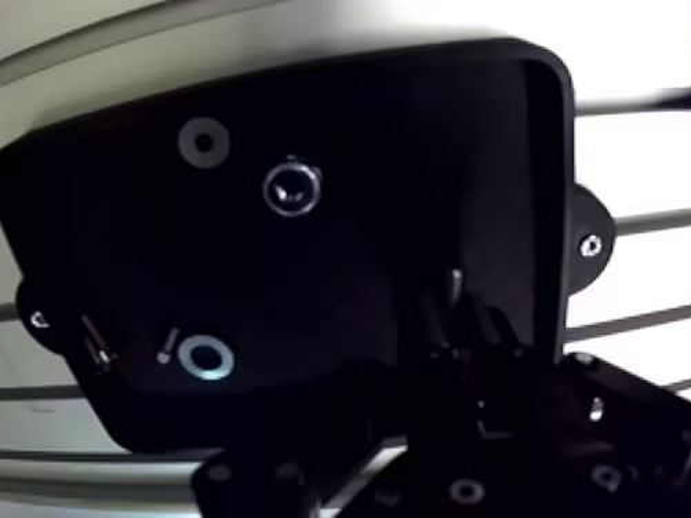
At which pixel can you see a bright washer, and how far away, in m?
(204, 360), 0.208 m

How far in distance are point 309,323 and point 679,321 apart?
16.9 cm

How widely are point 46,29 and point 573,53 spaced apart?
0.587 feet

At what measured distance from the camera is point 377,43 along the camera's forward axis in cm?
15.6

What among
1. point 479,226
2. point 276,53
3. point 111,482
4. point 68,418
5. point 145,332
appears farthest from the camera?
point 111,482

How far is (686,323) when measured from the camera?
210 millimetres

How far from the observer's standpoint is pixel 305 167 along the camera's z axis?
0.525ft

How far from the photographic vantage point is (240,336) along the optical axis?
0.202m

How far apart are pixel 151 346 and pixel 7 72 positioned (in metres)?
0.124

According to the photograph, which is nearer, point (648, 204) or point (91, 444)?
point (648, 204)

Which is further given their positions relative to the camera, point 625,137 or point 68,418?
point 68,418

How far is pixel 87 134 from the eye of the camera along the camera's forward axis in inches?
6.35

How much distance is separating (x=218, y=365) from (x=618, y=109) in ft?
0.601

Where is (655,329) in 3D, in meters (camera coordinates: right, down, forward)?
(0.142, 0.032, 0.211)

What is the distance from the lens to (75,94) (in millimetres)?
162

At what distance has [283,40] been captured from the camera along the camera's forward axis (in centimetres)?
15.5

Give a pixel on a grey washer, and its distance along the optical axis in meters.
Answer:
(202, 137), 0.164 meters

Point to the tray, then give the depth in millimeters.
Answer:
(367, 166), 168 millimeters

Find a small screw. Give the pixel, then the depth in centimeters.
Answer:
(95, 343), 20.0 centimeters

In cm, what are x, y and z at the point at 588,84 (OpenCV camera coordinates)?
(8.2, -6.0, 15.9)

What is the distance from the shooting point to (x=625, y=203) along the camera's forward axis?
18.0 cm
